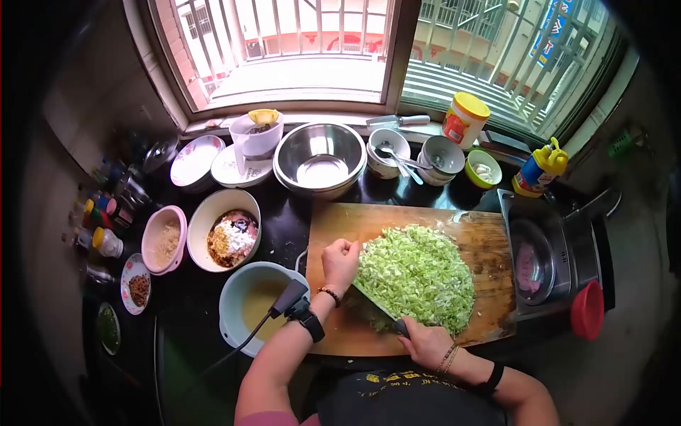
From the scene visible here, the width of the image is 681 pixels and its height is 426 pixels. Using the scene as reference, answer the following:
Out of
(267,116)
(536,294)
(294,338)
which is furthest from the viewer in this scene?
(536,294)

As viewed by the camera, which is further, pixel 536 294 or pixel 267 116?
pixel 536 294

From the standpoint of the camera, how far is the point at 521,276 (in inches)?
24.89

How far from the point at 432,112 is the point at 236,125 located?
566mm

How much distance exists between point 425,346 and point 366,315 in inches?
5.88

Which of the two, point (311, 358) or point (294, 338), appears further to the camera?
point (311, 358)

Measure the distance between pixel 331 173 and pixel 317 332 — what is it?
0.39 metres

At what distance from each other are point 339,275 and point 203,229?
1.293 ft

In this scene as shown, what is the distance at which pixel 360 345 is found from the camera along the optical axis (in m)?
0.41

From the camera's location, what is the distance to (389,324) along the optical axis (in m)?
0.41

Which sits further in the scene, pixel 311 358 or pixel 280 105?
pixel 280 105

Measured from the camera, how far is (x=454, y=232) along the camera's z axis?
1.689 ft

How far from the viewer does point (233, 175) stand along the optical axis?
0.49 meters

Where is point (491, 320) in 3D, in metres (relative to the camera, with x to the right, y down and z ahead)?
(0.349, 0.244, 0.422)

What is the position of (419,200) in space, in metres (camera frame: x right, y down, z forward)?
(0.218, -0.074, 0.680)

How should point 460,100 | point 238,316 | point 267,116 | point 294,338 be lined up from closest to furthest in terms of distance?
point 294,338 < point 238,316 < point 460,100 < point 267,116

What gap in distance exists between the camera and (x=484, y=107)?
1.458 feet

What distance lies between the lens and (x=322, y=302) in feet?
1.07

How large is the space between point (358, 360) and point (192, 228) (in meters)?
0.49

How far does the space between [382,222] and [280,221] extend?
26.1 cm

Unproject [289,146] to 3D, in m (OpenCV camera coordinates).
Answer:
(-0.150, -0.182, 0.482)

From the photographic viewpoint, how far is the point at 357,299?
43.1 centimetres

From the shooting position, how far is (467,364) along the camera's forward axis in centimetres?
26.5
